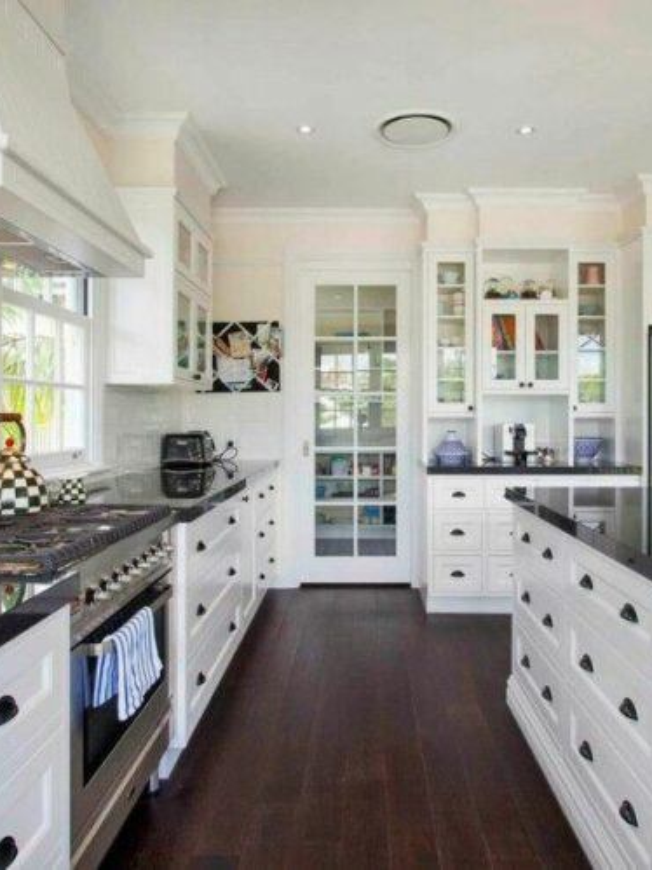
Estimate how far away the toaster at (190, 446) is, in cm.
376.6
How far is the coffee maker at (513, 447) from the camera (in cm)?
434.0
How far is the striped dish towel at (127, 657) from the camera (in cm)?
164.3
